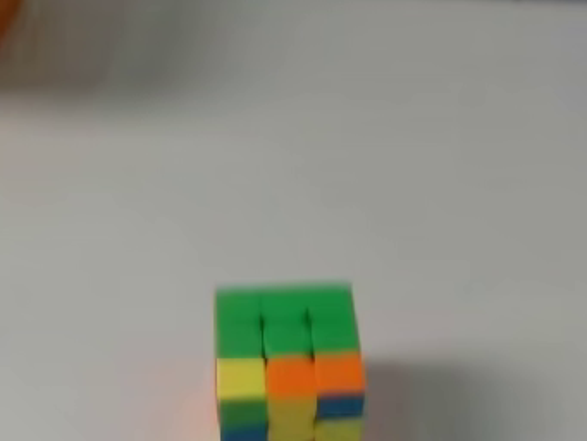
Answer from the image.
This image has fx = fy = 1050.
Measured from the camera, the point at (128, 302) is 0.49 m away.
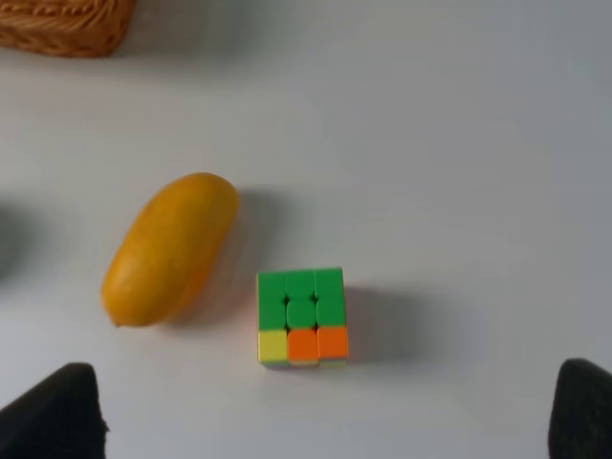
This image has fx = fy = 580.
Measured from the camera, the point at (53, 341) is 0.44 m away.
